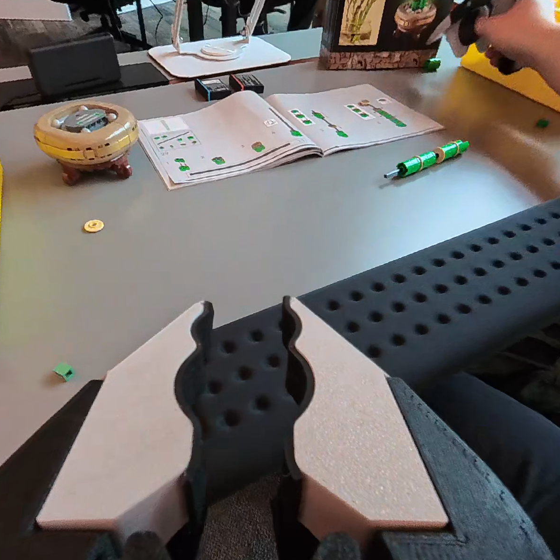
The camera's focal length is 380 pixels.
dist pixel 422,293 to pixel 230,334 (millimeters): 151
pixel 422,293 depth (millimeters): 301
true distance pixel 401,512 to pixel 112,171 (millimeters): 466
